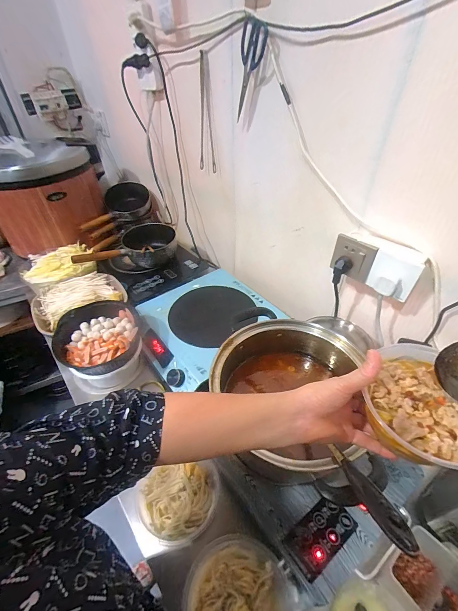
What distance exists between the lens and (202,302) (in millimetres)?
823

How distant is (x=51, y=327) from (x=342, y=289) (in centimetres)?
77.8

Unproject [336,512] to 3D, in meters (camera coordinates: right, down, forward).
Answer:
(0.169, 0.325, 0.449)

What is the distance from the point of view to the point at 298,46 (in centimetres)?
52.2

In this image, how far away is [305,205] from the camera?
0.700 metres

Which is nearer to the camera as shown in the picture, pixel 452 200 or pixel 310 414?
pixel 310 414

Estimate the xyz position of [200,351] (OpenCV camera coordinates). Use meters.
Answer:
(-0.068, 0.111, 0.684)

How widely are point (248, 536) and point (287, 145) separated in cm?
77.0

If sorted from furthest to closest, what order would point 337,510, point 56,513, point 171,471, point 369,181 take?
point 369,181 → point 171,471 → point 337,510 → point 56,513

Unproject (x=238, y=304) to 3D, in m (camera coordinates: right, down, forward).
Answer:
(0.025, -0.002, 0.785)

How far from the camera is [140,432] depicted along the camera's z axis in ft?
1.044

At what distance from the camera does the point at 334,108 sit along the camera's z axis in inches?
21.70

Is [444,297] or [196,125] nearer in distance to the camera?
[444,297]

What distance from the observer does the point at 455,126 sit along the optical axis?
1.475ft

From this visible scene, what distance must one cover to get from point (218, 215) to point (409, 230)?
0.628 meters

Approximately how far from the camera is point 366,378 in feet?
1.012

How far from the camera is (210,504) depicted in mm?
472

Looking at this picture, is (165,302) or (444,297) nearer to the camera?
(444,297)

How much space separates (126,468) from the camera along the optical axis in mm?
302

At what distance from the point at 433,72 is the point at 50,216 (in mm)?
1054

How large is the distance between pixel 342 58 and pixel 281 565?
2.656 ft

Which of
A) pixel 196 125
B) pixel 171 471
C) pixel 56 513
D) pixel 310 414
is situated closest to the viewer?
pixel 56 513

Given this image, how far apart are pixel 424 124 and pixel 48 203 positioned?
39.66 inches
